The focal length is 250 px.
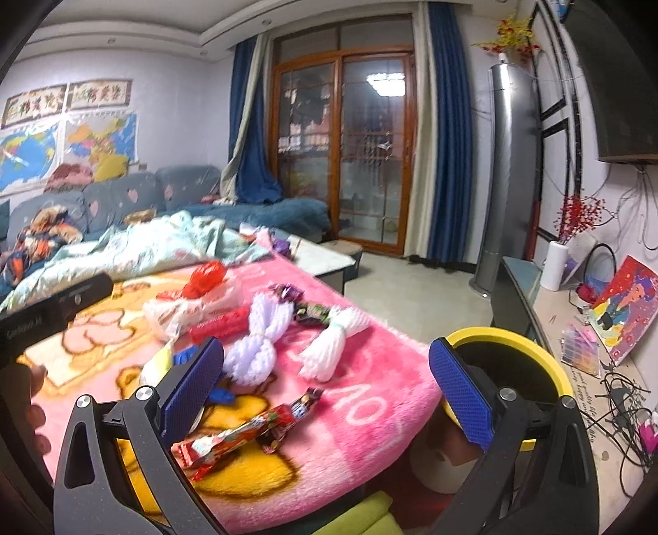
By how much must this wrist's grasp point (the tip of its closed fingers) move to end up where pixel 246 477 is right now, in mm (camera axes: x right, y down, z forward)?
(-65, 127, 13)

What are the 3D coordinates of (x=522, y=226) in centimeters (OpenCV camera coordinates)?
(140.2, -31.6, 139.5)

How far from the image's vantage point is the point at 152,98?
6.421 ft

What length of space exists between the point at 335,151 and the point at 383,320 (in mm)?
1825

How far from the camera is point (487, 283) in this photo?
5.249ft

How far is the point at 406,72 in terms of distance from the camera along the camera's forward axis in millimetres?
1792

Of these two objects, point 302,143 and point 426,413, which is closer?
point 426,413

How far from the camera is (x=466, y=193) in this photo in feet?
5.742

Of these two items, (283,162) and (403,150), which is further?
(283,162)

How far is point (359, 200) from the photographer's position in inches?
100.69

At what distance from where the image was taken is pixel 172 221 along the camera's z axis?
62.8 cm

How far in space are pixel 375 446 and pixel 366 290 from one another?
5.078ft

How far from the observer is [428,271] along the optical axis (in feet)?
6.711

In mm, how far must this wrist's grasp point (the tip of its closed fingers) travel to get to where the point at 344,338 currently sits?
159

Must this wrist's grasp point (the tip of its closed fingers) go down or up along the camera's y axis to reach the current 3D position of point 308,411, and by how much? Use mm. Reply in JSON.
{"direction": "down", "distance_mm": 99}

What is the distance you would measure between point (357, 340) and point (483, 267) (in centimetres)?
170.9

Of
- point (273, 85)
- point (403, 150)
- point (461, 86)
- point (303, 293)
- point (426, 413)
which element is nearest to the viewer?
point (426, 413)

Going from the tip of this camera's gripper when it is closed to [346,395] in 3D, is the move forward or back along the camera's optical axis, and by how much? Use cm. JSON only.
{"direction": "forward", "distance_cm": 10.8}

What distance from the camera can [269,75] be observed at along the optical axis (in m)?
2.279

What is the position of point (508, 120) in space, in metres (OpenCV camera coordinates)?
(1.246, -1.024, 1.157)

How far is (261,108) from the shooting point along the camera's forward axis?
236.7 centimetres

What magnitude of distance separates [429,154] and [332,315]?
75.74 inches

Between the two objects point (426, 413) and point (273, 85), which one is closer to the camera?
point (426, 413)

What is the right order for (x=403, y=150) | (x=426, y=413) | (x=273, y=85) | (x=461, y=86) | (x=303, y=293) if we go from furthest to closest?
(x=273, y=85) → (x=403, y=150) → (x=461, y=86) → (x=303, y=293) → (x=426, y=413)

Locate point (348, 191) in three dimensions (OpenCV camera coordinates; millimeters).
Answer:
(233, -828, 2574)

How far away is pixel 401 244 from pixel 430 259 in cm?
39.4

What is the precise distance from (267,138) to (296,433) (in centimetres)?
300.6
